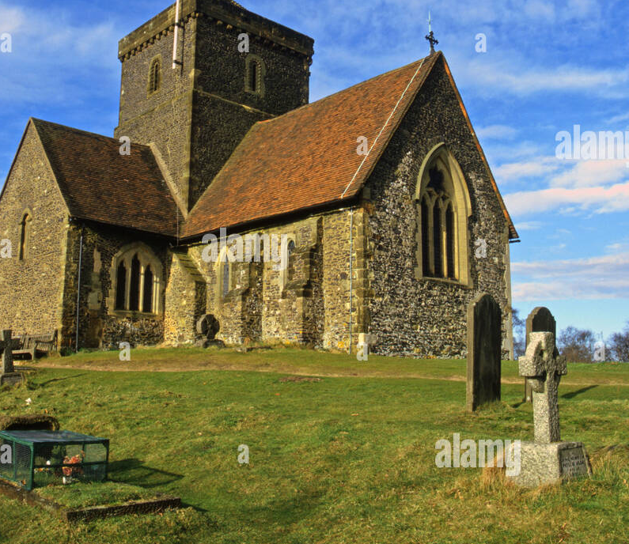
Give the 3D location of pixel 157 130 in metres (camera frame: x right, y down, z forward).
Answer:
(-7.13, -6.43, 30.61)

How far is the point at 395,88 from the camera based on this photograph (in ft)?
76.9

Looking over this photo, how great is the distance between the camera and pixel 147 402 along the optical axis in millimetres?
13555

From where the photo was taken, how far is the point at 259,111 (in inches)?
1252

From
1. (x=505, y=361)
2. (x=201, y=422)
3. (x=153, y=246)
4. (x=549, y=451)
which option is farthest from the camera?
(x=153, y=246)

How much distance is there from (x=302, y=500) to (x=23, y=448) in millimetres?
3636

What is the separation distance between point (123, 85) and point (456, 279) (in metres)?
19.7

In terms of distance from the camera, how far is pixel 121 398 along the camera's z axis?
46.5 feet

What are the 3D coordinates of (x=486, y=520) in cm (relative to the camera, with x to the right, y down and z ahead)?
(171, 249, 701)

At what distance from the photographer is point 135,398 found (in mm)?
13950

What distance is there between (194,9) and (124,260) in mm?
11786

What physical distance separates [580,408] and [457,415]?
2.11 meters

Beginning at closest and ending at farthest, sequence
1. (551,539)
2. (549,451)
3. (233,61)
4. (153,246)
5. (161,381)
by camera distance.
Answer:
(551,539) → (549,451) → (161,381) → (153,246) → (233,61)

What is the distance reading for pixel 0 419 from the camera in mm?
9589

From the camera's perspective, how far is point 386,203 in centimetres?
2107

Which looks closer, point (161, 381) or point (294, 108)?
point (161, 381)

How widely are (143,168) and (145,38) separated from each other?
7.12 metres

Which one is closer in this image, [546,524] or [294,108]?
[546,524]

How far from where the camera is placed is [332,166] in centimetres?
2214

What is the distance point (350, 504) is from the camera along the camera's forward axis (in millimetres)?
7738

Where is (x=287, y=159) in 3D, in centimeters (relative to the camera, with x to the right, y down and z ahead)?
(-102, -416, 2527)

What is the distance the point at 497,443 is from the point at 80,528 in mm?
5249
